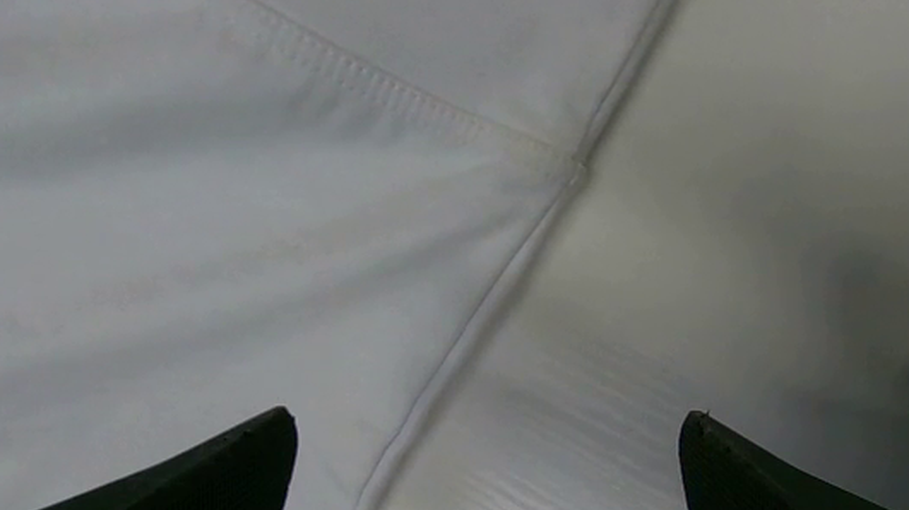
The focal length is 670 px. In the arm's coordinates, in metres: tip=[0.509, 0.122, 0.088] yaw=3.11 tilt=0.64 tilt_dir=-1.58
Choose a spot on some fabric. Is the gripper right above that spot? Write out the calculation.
Fabric: at (262, 166)
Where the gripper would land: (497, 348)
Error right in the picture ≈ -0.070 m
Error up in the picture ≈ 0.056 m
Picture right, in the arm's axes = (cos(yaw), sin(yaw)) = (cos(3.11), sin(3.11)) = (-1.000, 0.032)
Picture up, in the arm's axes = (-sin(yaw), cos(yaw)) = (-0.032, -1.000)
Move = error right × picture right + error up × picture up = -0.070 × (-1.000, 0.032) + 0.056 × (-0.032, -1.000) = (0.068, -0.058) m
New position = tip + move = (0.509, 0.122) + (0.068, -0.058) = (0.577, 0.064) m
Length of the move = √(0.068² + (-0.058)²) = 0.089 m
Lined up (within 0.02 m)? 0.089 ≥ 0.02, so no
